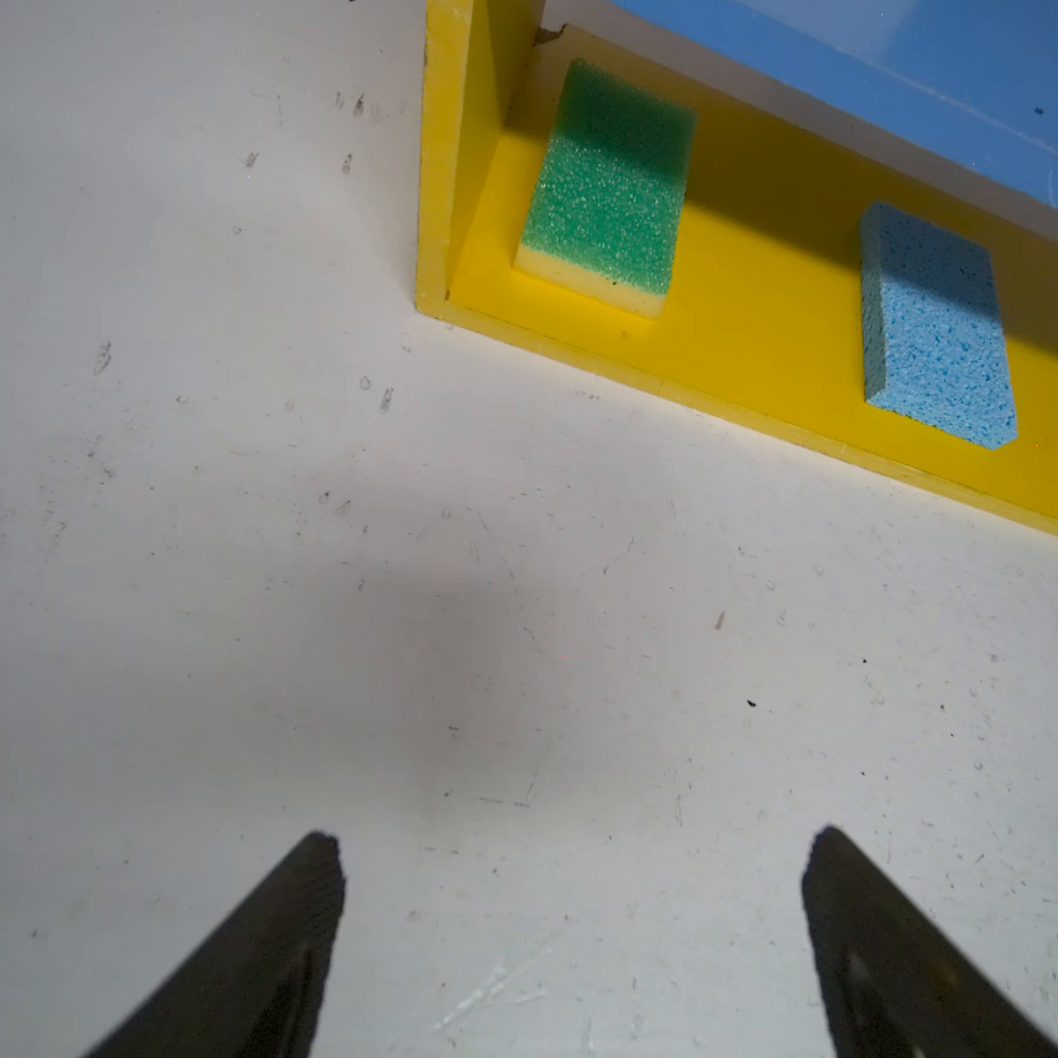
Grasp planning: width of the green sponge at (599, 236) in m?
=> Approx. 0.066m
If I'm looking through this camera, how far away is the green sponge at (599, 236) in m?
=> Approx. 0.255m
